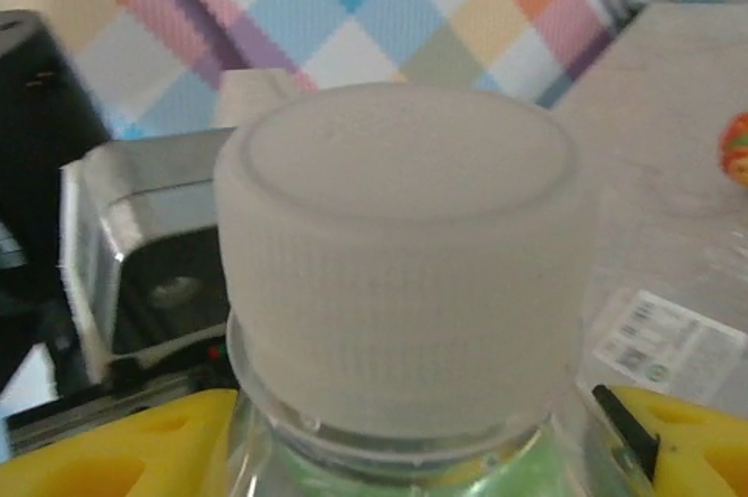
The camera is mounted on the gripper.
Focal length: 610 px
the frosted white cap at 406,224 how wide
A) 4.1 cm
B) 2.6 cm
A
